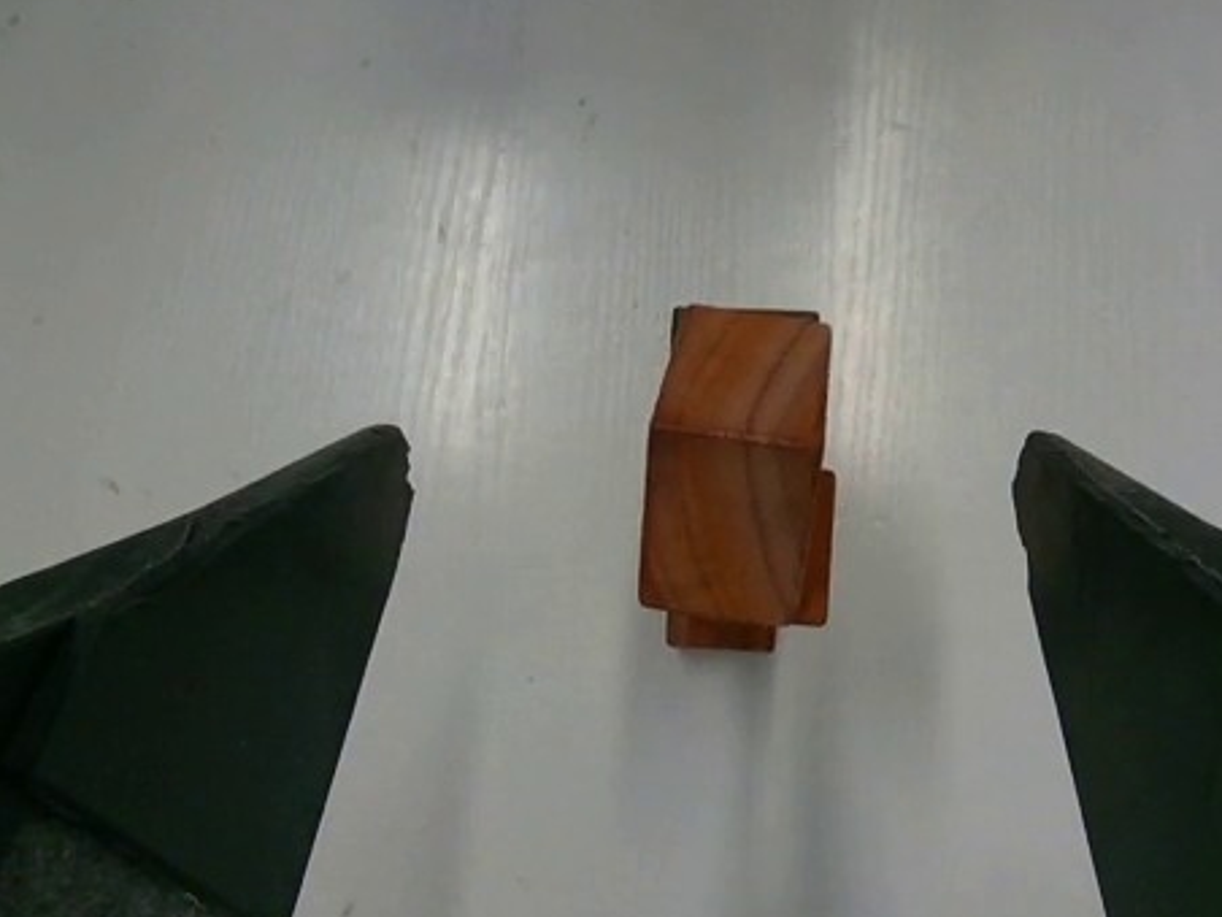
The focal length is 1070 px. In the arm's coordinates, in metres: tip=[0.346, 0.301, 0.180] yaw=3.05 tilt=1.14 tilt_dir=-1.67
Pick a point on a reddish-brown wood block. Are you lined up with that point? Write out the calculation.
Reddish-brown wood block: pixel (739, 490)
Where the gripper would land, going straight down: (713, 486)
Gap right in the picture ≈ 0.004 m
Gap up in the picture ≈ -0.001 m
Picture right, in the arm's axes = (cos(yaw), sin(yaw)) = (cos(3.05), sin(3.05)) = (-0.996, 0.091)
Picture up, in the arm's axes = (-sin(yaw), cos(yaw)) = (-0.091, -0.996)
Move = gap right × picture right + gap up × picture up = 0.004 × (-0.996, 0.091) + (-0.001) × (-0.091, -0.996) = (-0.004, 0.001) m
New position = tip + move = (0.346, 0.301) + (-0.004, 0.001) = (0.342, 0.302) m
Distance to move = √((-0.004)² + 0.001²) = 0.004 m
Lined up (within 0.02 m)? 0.004 < 0.02, so yes
